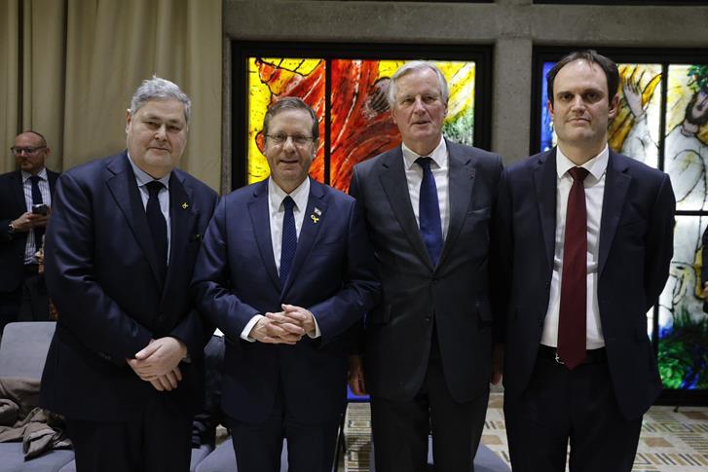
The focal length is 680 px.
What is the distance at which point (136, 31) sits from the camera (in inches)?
177

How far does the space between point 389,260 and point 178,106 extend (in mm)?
845

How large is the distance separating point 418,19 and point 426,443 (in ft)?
10.7

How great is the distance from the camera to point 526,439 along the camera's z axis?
2.06 meters

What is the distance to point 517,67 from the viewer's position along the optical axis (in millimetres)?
4707

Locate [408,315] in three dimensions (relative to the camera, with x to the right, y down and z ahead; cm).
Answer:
(18, 26, 218)

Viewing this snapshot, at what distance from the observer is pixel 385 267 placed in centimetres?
225

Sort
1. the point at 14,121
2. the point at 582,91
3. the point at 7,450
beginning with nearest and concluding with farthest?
the point at 582,91 → the point at 7,450 → the point at 14,121

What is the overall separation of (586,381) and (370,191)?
907 millimetres

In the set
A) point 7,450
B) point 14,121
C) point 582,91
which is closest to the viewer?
point 582,91

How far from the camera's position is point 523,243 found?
209 cm

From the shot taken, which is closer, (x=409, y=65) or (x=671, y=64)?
(x=409, y=65)

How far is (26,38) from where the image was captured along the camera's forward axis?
4.54 metres

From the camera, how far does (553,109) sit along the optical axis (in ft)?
6.86

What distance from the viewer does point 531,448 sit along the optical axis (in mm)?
2049

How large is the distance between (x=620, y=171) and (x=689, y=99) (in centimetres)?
332

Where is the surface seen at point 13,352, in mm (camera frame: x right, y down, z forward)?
(-1590, 545, 3188)

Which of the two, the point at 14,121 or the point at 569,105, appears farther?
the point at 14,121

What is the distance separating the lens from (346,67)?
15.9 feet

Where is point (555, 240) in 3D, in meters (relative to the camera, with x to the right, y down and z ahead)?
(0.61, 0.01, 2.05)

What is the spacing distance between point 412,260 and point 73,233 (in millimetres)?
1050

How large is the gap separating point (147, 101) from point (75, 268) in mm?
567

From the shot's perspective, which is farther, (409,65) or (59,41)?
(59,41)
